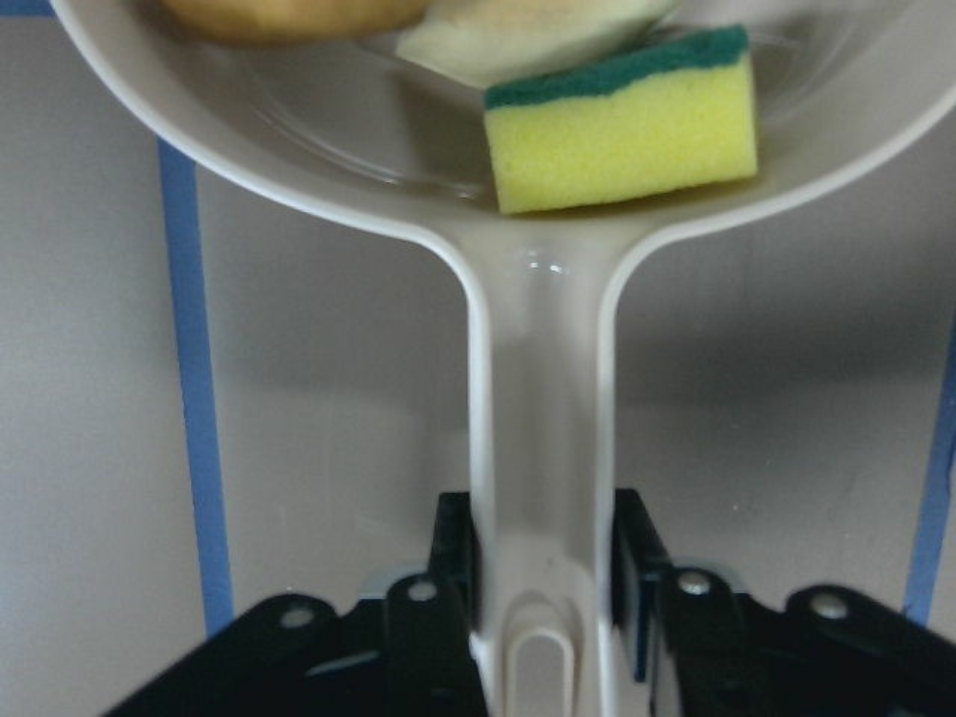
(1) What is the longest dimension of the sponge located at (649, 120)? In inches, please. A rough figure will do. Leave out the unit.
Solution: 2
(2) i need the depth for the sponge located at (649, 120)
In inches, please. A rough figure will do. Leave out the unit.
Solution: 6
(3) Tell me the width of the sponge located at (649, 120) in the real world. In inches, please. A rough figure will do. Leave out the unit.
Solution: 1
